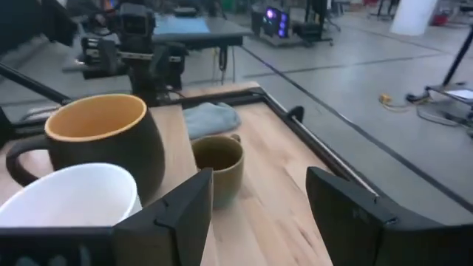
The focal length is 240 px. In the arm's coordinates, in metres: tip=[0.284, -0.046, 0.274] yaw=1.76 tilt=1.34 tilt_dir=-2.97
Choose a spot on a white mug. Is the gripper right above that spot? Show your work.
White mug: pixel (70, 196)
Going straight down, the gripper lands: below the picture
Offset right in the picture ≈ -0.135 m
Offset up in the picture ≈ 0.044 m
Picture right, in the arm's axes = (cos(yaw), sin(yaw)) = (cos(1.76), sin(1.76)) = (-0.188, 0.982)
Picture up, in the arm's axes = (-sin(yaw), cos(yaw)) = (-0.982, -0.188)
Move = offset right × picture right + offset up × picture up = -0.135 × (-0.188, 0.982) + 0.044 × (-0.982, -0.188) = (-0.018, -0.141) m
Target = tip + move = (0.284, -0.046) + (-0.018, -0.141) = (0.266, -0.187) m
Length of the move = √((-0.018)² + (-0.141)²) = 0.142 m
Lined up (within 0.02 m)? 0.142 ≥ 0.02, so no
